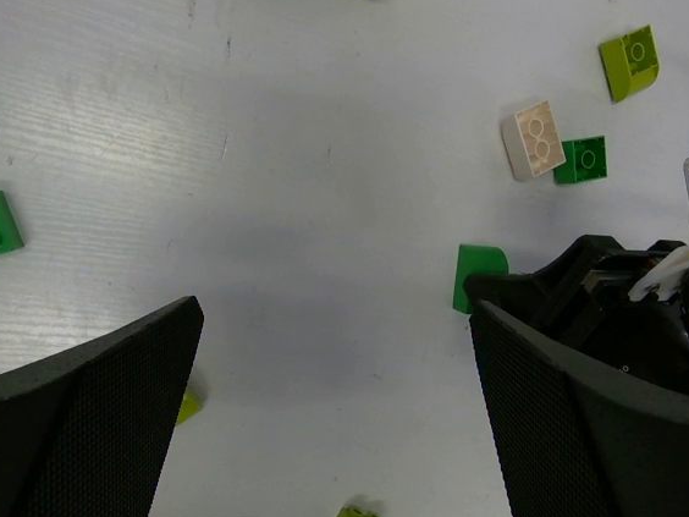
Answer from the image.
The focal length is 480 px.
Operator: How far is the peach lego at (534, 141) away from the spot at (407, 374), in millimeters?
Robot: around 187 mm
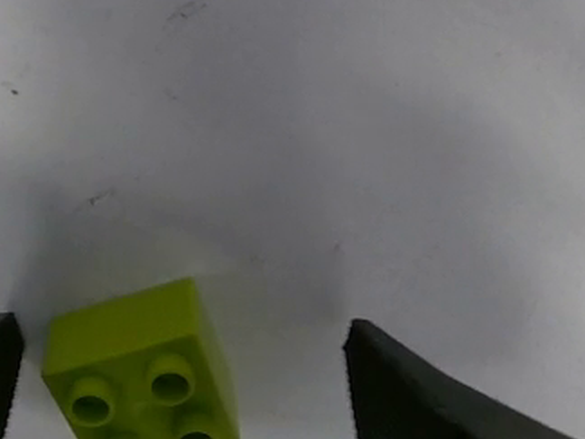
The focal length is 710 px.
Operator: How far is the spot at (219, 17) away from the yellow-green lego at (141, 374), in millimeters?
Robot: around 68 mm
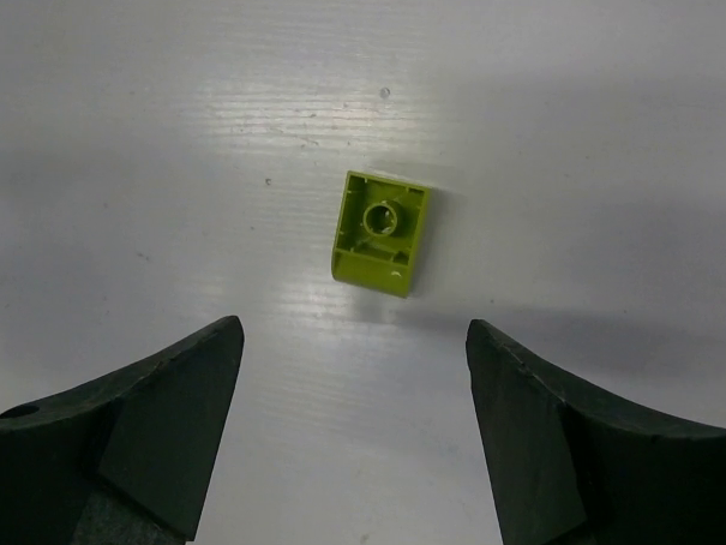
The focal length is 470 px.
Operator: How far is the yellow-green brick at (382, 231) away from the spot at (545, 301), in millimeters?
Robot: around 71 mm
